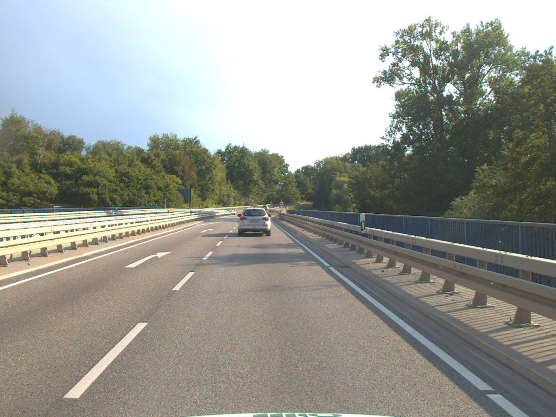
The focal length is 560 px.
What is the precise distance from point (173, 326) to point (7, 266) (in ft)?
25.1

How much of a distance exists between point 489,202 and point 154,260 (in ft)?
75.2

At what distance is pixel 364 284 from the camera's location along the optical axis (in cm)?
1125

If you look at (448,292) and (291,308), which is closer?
(291,308)

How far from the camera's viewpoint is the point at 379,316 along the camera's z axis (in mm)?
7965

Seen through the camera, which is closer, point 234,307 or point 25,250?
point 234,307

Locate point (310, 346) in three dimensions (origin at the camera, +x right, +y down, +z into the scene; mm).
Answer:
(360, 1458, 6222)

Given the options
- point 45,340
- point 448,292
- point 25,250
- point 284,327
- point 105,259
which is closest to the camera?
point 45,340

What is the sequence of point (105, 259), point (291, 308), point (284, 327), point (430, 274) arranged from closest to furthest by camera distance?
point (284, 327) < point (291, 308) < point (430, 274) < point (105, 259)

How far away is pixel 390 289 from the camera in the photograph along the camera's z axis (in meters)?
10.4

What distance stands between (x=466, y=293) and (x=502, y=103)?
26.8m

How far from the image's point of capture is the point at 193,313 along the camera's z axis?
8042mm

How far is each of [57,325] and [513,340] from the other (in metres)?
5.47

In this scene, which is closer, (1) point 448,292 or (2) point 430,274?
(1) point 448,292

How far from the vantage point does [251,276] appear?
12.1 m

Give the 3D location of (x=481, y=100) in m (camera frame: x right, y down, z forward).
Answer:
(28.86, -14.56, 80.21)

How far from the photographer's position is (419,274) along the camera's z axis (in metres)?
11.6

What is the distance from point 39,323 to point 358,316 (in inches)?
170

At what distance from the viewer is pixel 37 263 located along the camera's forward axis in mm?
13560

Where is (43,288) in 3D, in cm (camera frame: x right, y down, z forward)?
(-430, 140, 1022)

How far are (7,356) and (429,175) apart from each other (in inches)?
3069

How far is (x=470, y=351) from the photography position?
602 centimetres

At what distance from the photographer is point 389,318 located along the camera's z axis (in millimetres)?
8015
